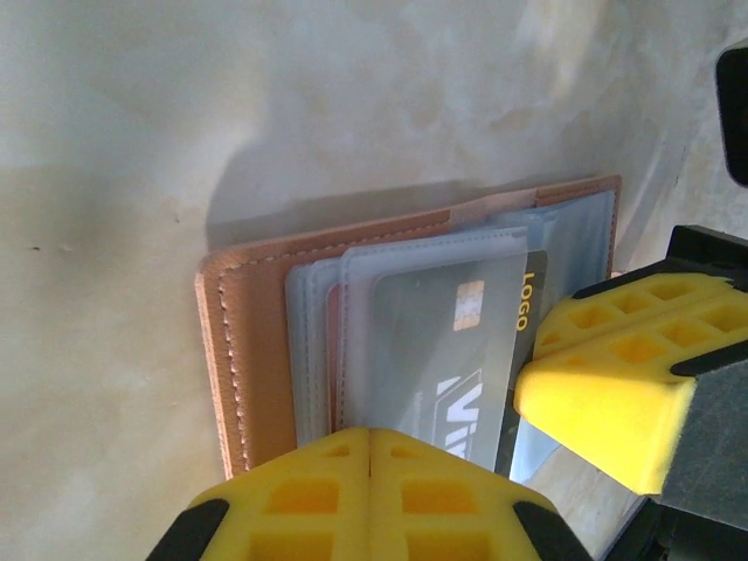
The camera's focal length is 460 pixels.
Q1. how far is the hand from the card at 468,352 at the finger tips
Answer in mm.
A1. I estimate 33 mm.

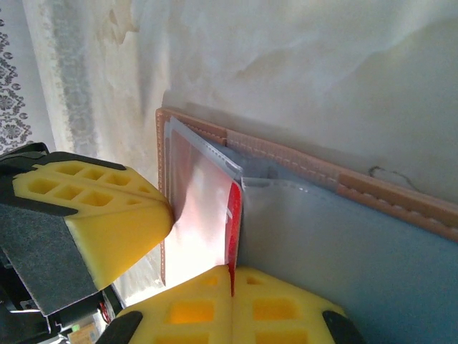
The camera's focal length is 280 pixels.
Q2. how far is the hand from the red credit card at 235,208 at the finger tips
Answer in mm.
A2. I estimate 25 mm.

